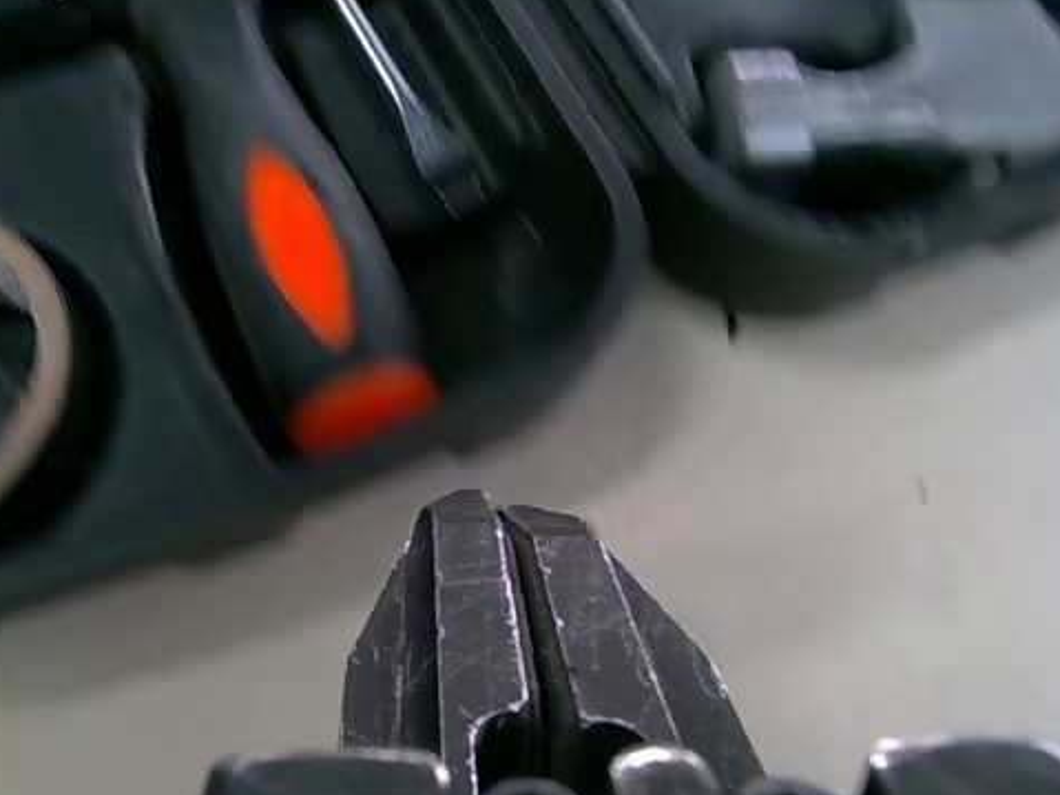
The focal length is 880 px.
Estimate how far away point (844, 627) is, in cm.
12.9
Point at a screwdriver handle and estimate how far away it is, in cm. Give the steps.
Pixel: (302, 264)
Endpoints: (203, 230), (344, 171)
Size in pixels = √((344 − 203)² + (230 − 171)²) = 153 px
True size ≈ 2.3 cm
Distance = focal length × true size ÷ size in pixels = 880 × 2.3 ÷ 153 = 13.2 cm
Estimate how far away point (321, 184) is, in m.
0.129
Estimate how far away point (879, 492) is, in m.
0.138
